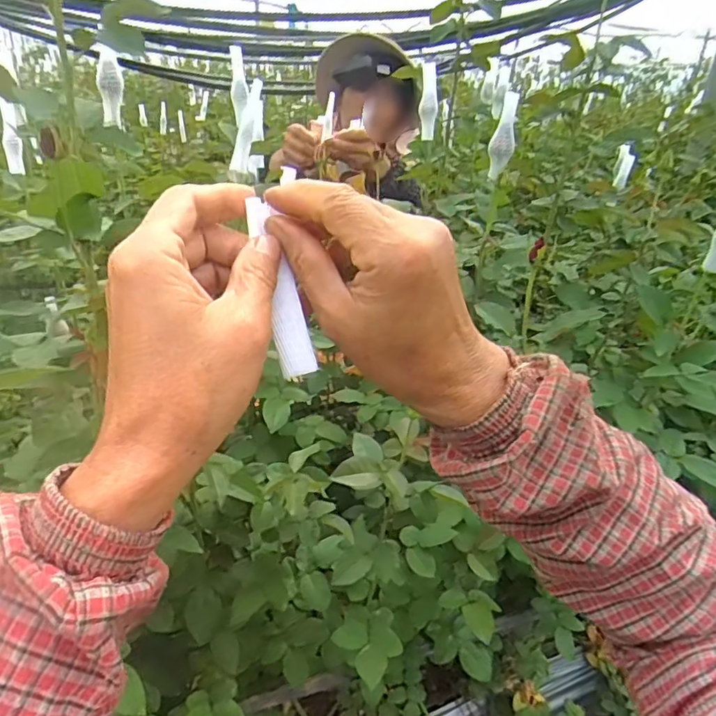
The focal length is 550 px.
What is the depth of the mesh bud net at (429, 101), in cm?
78.2
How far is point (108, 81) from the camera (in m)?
0.590
